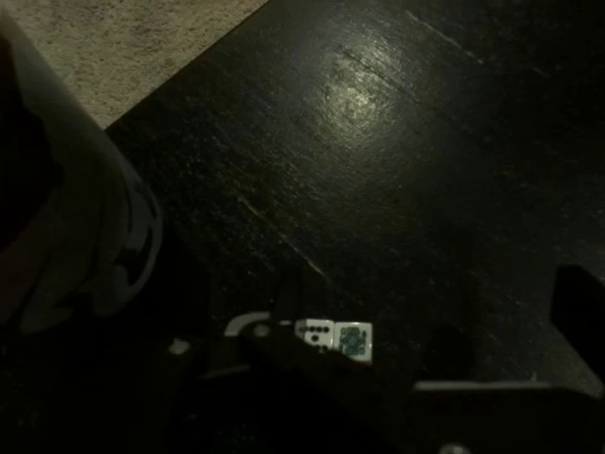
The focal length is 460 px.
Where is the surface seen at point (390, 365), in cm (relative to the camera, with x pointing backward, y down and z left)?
(-19.6, 6.0, -3.8)

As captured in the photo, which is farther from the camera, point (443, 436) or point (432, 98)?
point (432, 98)

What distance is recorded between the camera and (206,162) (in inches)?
10.05

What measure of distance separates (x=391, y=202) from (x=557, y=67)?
0.121 m

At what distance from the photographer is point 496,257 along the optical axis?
206 mm

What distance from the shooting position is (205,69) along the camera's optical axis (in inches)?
11.12

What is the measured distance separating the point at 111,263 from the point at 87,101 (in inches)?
31.81

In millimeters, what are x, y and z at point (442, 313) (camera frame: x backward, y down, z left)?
(-201, 38, -62)

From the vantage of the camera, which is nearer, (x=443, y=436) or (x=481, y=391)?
(x=443, y=436)

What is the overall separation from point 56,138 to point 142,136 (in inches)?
6.39

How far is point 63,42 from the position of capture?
0.920 m

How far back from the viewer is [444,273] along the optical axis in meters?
0.207

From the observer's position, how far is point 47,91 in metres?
0.114

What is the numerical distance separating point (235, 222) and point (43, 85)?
131mm

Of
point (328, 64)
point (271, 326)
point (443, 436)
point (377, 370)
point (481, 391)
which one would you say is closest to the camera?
point (443, 436)

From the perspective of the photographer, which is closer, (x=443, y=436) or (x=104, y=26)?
(x=443, y=436)

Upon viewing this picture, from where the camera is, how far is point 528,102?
23.5cm

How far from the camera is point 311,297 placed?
21.5 cm

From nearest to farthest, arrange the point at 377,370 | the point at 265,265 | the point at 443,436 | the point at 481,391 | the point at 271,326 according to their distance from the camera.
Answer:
the point at 443,436, the point at 481,391, the point at 271,326, the point at 377,370, the point at 265,265

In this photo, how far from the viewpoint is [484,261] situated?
206 mm

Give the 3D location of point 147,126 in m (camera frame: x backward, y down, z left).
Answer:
(-0.273, -0.057, 0.087)

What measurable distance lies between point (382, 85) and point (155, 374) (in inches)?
8.01

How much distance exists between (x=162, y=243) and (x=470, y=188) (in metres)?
0.144
